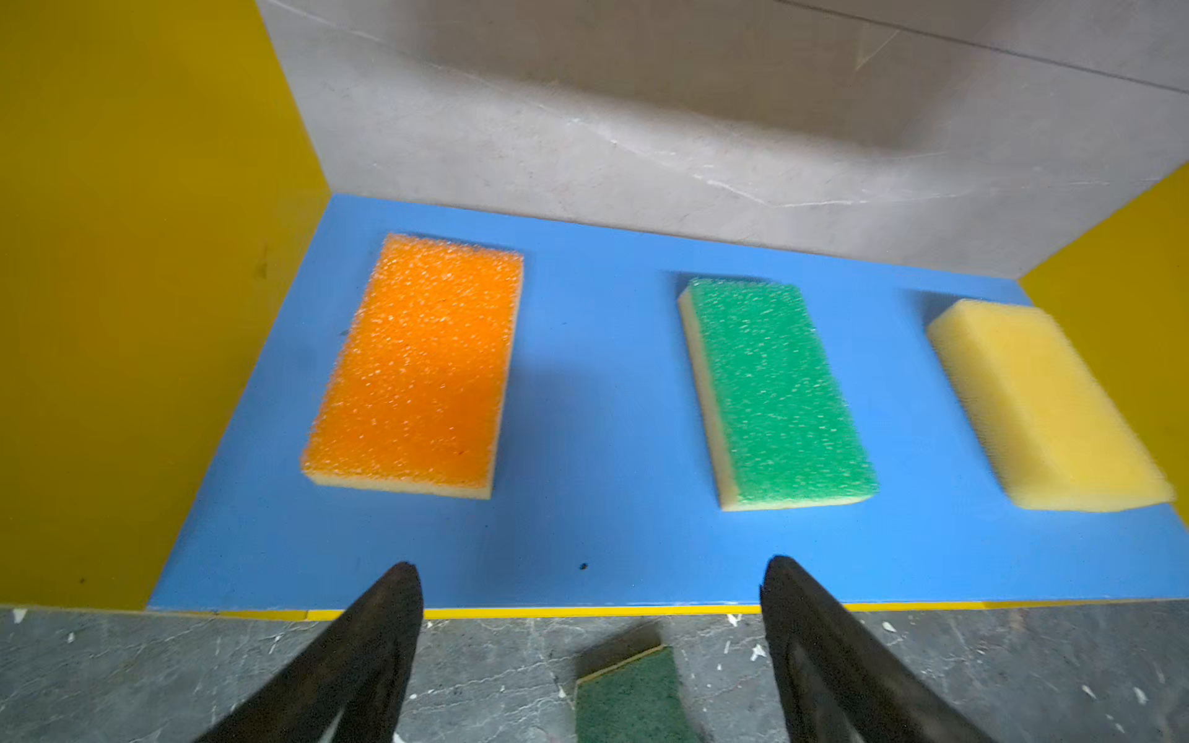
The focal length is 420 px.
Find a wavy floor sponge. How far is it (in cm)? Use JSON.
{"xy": [786, 447], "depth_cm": 18.8}
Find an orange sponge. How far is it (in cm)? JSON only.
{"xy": [406, 426], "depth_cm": 16.6}
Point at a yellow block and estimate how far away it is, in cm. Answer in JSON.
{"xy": [163, 192], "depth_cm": 13.6}
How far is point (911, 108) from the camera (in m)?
0.38
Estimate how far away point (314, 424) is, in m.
0.16
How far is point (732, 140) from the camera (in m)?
0.40
